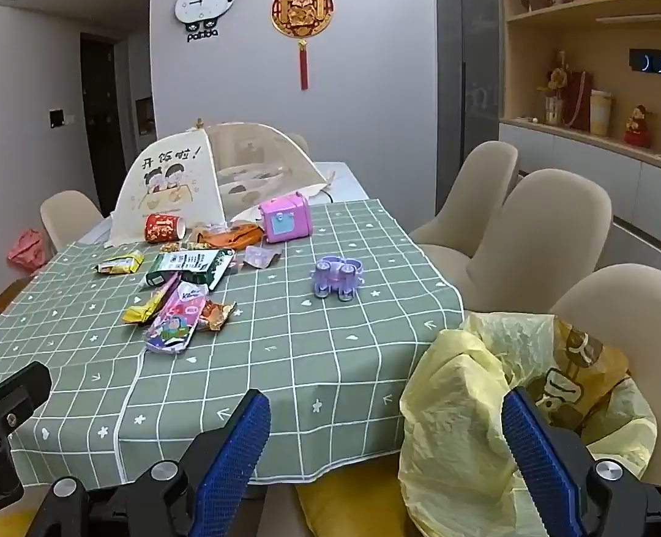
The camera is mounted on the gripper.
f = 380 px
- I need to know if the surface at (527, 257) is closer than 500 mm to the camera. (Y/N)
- N
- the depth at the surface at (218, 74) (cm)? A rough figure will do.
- About 206 cm from the camera.
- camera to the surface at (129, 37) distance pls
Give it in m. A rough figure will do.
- It's roughly 3.49 m from the lens.
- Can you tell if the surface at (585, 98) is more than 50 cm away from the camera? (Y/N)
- Y
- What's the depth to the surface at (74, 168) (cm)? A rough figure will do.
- Maybe 283 cm.
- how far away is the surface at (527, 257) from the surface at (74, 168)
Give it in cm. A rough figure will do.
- Approximately 362 cm.
